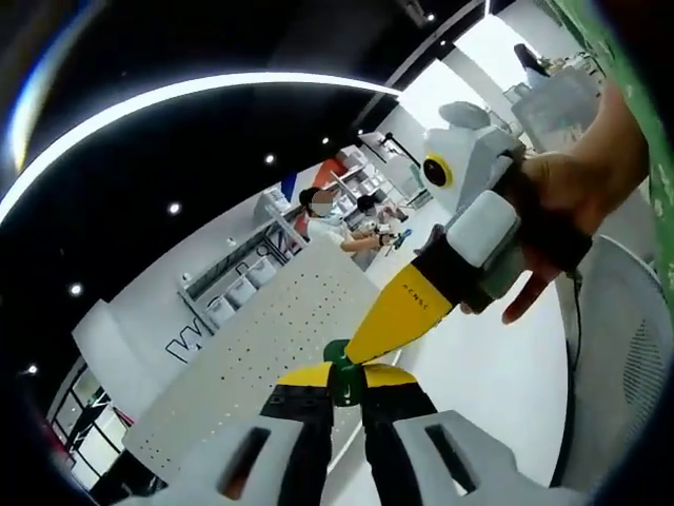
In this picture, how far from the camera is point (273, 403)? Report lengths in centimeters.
6.3cm
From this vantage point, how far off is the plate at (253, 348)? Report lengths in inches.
14.7in
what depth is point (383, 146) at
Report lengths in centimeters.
195.8cm
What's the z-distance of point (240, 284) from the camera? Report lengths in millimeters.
2185mm
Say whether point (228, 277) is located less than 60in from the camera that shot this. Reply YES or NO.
NO
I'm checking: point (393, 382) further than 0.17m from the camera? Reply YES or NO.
NO
